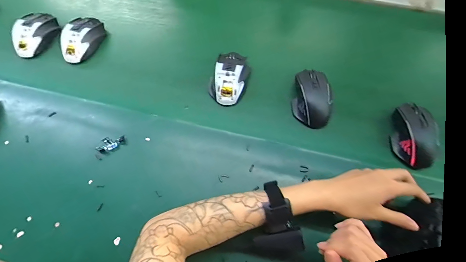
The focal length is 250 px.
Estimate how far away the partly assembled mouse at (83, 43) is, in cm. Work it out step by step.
Endpoints: (60, 36), (106, 36)
Actual size ~ 10.3 cm
Size in the image = 106 - 60 = 46 px
Distance from the camera = focal length * actual size / size in the image = 250 * 10.3 / 46 = 56.0 cm
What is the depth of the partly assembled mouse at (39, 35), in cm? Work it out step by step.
Endpoints: (11, 30), (60, 29)
Actual size ~ 10.9 cm
Size in the image = sqrt((60 - 11)**2 + (30 - 29)**2) = 49 px
Distance from the camera = focal length * actual size / size in the image = 250 * 10.9 / 49 = 55.6 cm
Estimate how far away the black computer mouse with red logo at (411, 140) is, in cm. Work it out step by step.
Endpoints: (414, 103), (414, 169)
Actual size ~ 11.7 cm
Size in the image = 169 - 103 = 66 px
Distance from the camera = focal length * actual size / size in the image = 250 * 11.7 / 66 = 44.3 cm
